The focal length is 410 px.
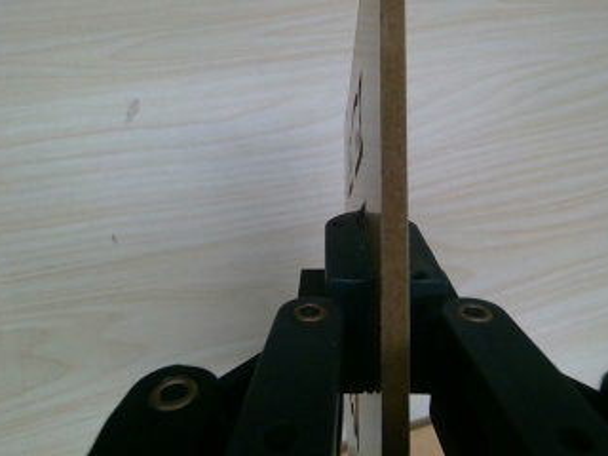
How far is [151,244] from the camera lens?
0.249 meters

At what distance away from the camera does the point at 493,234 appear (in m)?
0.263

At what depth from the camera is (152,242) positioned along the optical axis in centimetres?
25.0

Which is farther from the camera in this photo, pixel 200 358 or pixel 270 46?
pixel 270 46

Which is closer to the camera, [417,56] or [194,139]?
[194,139]

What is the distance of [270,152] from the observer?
0.870 ft

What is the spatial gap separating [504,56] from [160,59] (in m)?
0.240

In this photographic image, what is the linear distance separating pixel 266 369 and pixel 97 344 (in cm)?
21.1

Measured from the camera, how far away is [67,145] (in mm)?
258

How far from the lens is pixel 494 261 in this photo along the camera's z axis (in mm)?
260

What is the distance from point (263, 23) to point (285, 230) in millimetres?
145

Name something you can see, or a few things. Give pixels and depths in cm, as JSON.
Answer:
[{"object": "thin wooden board", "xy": [390, 143], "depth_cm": 7.3}]

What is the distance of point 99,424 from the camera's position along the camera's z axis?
229 millimetres

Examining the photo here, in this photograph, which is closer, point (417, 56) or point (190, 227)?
point (190, 227)

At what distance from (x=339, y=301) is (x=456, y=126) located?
0.766 feet

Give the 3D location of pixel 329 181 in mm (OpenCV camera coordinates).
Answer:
(17, -30, 264)

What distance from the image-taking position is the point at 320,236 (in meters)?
0.256

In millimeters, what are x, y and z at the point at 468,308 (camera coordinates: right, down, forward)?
(30, 15, 74)
